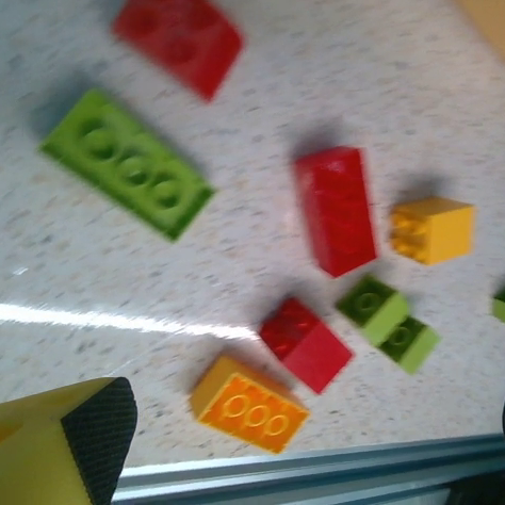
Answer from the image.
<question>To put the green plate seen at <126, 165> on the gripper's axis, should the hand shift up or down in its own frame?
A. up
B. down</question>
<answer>A</answer>
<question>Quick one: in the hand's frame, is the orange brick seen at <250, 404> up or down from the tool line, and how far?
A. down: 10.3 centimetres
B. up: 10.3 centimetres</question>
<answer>A</answer>
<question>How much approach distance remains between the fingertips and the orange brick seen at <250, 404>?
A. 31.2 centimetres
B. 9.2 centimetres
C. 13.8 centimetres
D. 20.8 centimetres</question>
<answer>B</answer>
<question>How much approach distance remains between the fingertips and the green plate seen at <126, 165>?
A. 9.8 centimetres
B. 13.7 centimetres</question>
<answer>A</answer>
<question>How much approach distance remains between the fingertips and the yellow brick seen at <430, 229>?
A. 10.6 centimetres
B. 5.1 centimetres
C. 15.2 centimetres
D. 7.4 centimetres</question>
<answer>C</answer>
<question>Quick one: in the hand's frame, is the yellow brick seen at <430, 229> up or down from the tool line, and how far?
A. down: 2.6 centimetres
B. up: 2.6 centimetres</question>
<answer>A</answer>
